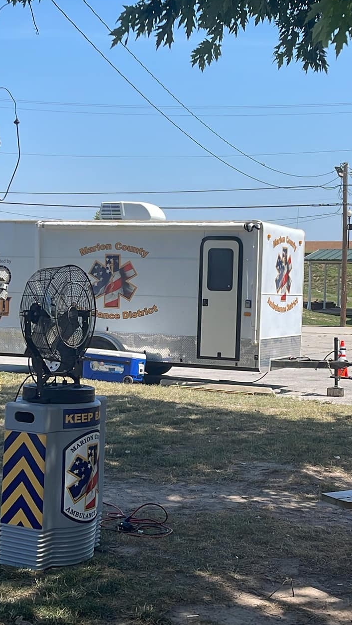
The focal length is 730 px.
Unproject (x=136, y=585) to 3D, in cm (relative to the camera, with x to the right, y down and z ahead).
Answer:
(-22, 155, 414)

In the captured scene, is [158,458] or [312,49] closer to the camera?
[312,49]

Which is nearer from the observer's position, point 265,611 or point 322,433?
point 265,611

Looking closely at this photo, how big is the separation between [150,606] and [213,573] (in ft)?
2.20

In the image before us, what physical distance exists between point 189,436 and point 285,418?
1.87 m

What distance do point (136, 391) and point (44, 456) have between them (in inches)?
302

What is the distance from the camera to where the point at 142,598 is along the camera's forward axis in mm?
3969

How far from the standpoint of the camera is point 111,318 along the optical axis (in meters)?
13.9

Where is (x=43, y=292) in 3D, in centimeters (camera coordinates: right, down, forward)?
(-85, -13, 472)

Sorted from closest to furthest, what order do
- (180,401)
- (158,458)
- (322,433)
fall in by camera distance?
1. (158,458)
2. (322,433)
3. (180,401)

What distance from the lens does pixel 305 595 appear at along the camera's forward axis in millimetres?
4187

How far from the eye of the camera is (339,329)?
3319cm

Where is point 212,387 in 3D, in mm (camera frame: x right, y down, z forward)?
(682, 1382, 13549)

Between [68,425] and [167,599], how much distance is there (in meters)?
1.13

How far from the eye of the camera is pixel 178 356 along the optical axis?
13.3 m

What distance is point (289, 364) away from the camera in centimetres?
1325

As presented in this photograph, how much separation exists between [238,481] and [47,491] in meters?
2.78

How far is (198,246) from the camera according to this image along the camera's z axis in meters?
13.2

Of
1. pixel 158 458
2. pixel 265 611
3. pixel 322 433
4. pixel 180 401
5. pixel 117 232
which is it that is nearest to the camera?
pixel 265 611

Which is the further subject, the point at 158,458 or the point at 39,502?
the point at 158,458

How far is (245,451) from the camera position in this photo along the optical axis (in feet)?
25.6

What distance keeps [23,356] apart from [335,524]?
33.0 feet

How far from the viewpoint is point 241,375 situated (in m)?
16.7
